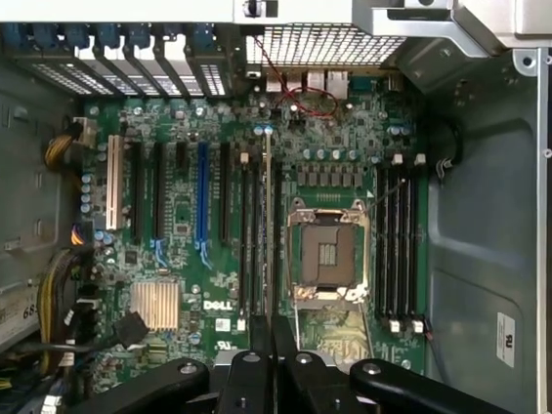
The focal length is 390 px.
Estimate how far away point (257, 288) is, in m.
0.354
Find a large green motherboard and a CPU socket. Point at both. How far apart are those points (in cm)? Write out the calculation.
Large green motherboard: pixel (182, 260), depth ≈ 36.0 cm
CPU socket: pixel (329, 237), depth ≈ 35.5 cm
Gap across the image ≈ 13.8 cm
Depth gap = 36.0 − 35.5 = 0.5 cm
Total distance = √(gap across the image² + depth gap²) = √(13.8² + 0.5²) = 13.8 cm
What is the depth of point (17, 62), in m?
0.265
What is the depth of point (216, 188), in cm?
36.0
